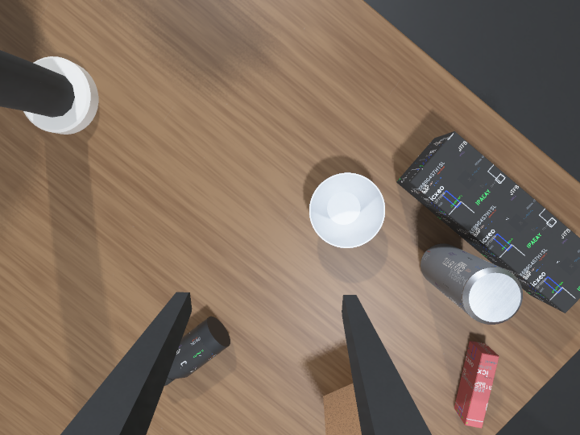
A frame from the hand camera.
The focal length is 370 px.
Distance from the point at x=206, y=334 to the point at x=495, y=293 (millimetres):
313
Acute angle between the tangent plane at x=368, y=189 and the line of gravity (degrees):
27
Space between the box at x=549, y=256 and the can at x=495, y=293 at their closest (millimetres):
14
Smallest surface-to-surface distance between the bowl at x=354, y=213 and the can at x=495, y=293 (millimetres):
71
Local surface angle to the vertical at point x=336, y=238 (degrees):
26
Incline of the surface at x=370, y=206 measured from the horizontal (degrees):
59
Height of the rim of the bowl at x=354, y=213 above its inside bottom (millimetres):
39
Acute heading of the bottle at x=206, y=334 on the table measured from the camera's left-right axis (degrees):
38
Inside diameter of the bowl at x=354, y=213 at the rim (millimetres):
83
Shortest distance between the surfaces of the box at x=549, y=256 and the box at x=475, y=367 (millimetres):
81
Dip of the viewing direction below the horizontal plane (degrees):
84
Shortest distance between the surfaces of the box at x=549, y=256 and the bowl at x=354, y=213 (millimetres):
29
